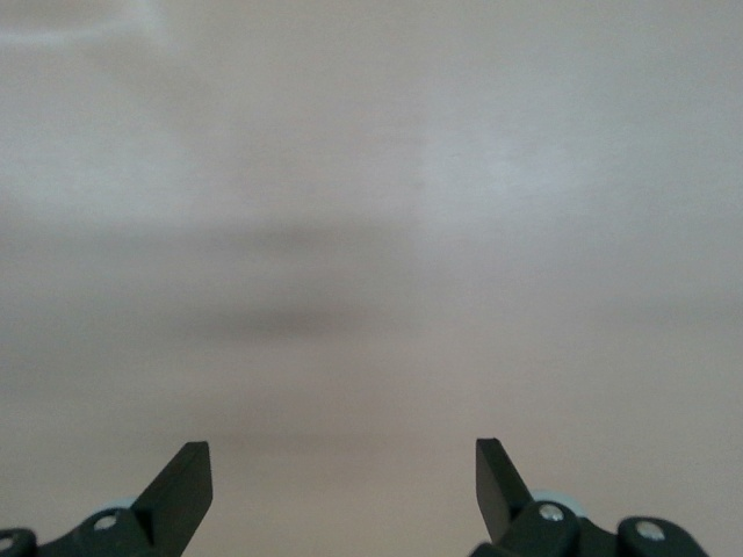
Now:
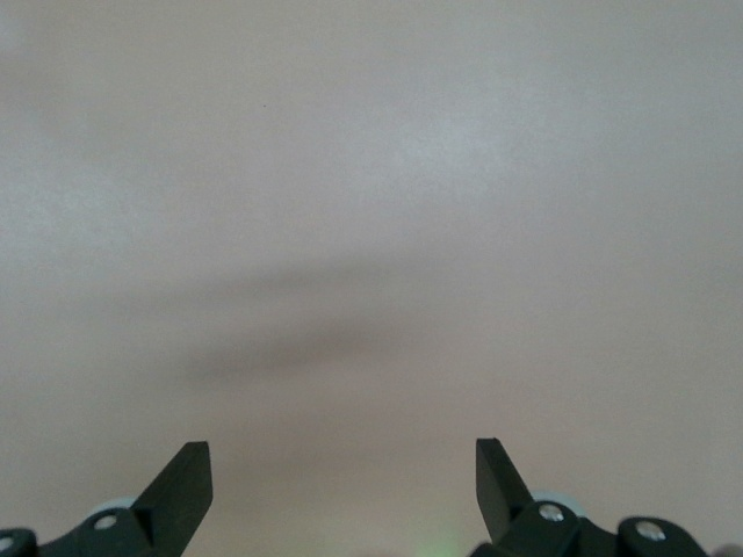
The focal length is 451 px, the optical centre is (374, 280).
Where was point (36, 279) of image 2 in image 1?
[148, 317]
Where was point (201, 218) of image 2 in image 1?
[352, 275]
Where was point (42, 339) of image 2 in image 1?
[143, 384]
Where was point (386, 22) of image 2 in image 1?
[614, 78]
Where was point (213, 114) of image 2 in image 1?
[388, 157]
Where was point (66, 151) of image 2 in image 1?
[208, 177]
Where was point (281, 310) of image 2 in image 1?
[426, 390]
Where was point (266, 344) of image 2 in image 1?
[401, 425]
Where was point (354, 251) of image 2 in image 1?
[525, 335]
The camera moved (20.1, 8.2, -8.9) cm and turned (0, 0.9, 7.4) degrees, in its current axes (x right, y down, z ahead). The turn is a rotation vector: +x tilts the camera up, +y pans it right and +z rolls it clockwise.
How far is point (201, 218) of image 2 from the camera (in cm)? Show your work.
In image 1: (352, 275)
Lens distortion: small
With the camera's turn undone = (352, 275) rotated by (0, -0.9, -7.4) degrees = (344, 278)
Parallax in x = 344 − 201 = 143 px
Pixels from centre = 344 − 374 = -30 px
Depth = (focal length × move right − pixels from centre × move ahead) ÷ parallax = (451 × 20.1 − (-30) × (-8.9)) ÷ 143 = (9065.1 − 267) ÷ 143 = 8798.1 ÷ 143 = 61.5 cm
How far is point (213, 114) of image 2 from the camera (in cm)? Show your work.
In image 1: (388, 157)
Lens distortion: small
With the camera's turn undone = (388, 157) rotated by (0, -0.9, -7.4) degrees = (365, 157)
Parallax in x = 365 − 213 = 152 px
Pixels from centre = 365 − 374 = -9 px
Depth = (focal length × move right − pixels from centre × move ahead) ÷ parallax = (451 × 20.1 − (-9) × (-8.9)) ÷ 152 = (9065.1 − 80.1) ÷ 152 = 8985 ÷ 152 = 59.1 cm
